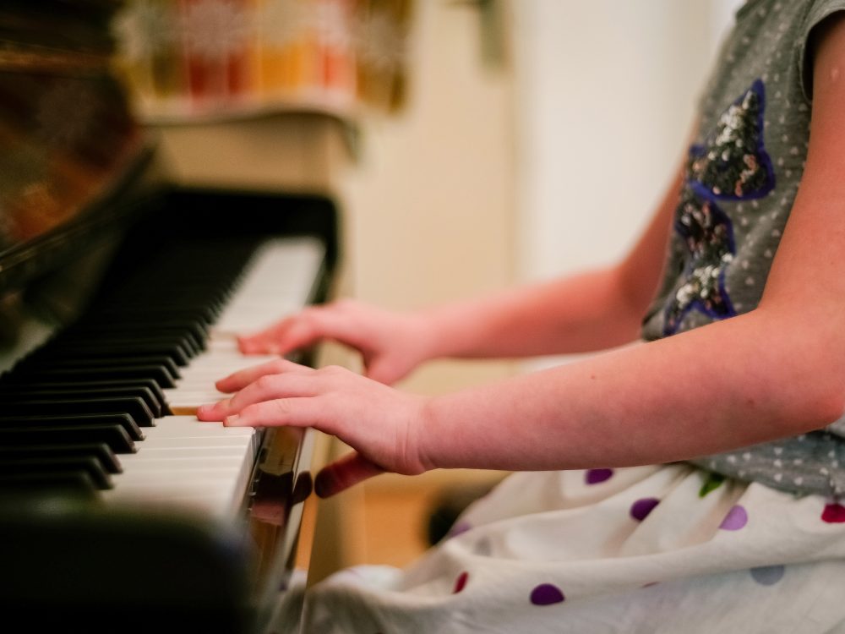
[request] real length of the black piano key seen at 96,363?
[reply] About 9.0cm, I think.
